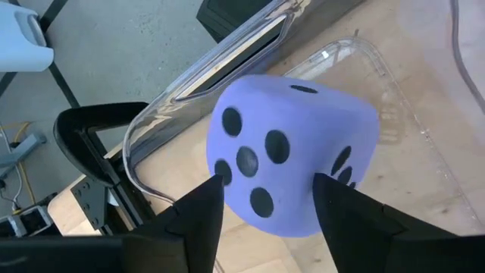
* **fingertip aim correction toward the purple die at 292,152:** Right by 1.1 cm; up by 1.2 cm
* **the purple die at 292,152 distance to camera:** 11.0 cm
